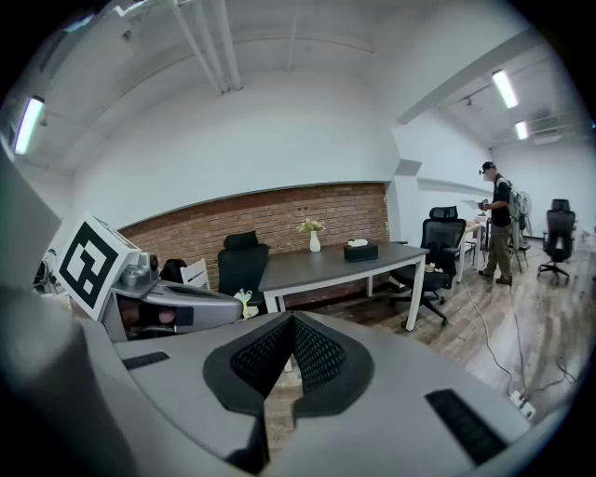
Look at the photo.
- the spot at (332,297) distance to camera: 162.3 cm
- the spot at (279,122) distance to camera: 118.5 cm
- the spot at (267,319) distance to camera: 10.0 cm
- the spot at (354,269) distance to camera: 75.7 cm
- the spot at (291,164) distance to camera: 126.3 cm
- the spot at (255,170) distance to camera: 122.6 cm
